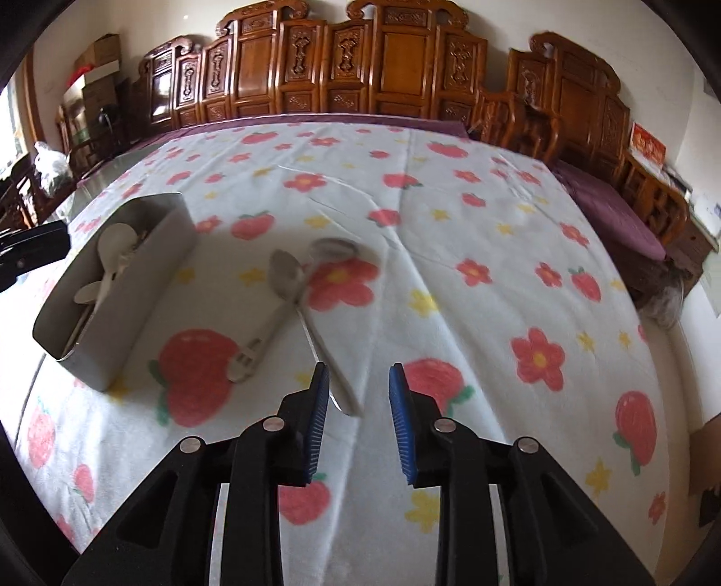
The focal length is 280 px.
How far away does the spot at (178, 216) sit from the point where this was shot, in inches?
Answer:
8.6
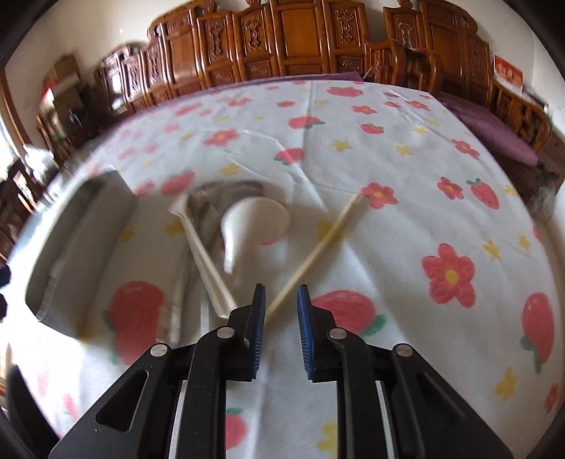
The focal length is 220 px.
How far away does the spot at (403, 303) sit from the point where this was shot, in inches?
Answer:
5.0
